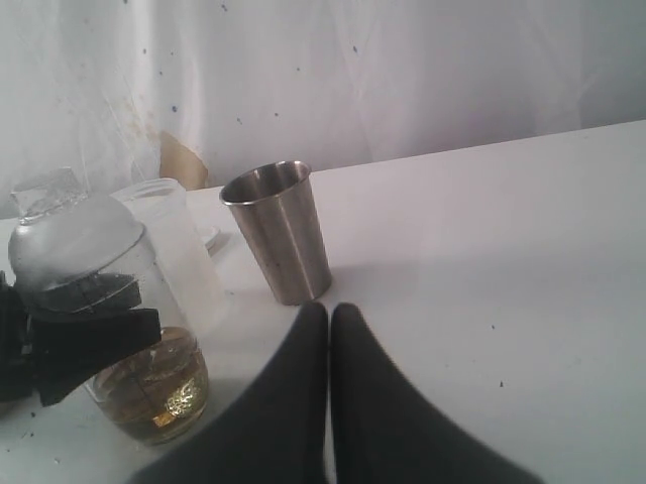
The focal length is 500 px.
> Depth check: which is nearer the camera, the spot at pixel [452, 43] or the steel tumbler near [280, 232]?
the steel tumbler near [280, 232]
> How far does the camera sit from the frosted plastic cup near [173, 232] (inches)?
17.3 inches
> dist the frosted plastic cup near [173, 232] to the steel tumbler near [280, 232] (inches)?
3.7 inches
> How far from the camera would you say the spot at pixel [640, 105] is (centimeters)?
68.5 centimeters
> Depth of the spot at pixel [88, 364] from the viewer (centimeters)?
27.1 centimeters
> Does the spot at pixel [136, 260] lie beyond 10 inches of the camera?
yes
